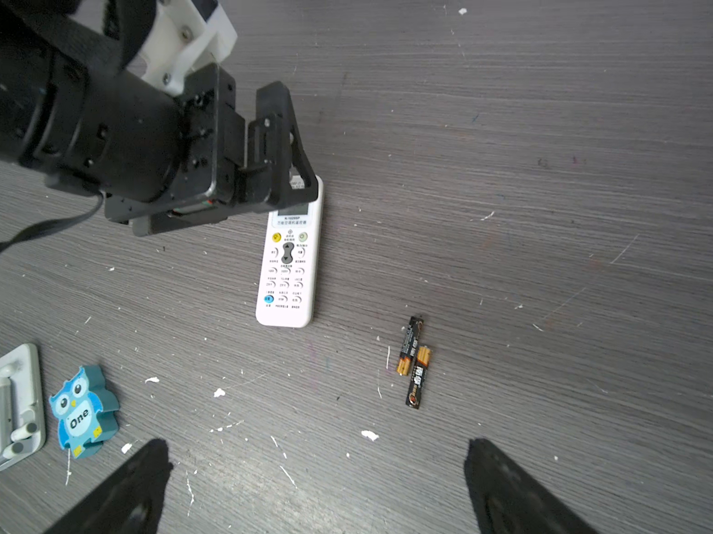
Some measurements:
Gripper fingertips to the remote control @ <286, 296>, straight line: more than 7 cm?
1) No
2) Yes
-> 2)
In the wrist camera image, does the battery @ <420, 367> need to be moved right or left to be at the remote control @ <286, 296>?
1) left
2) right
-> 1)
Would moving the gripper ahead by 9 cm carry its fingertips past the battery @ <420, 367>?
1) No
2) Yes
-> 1)
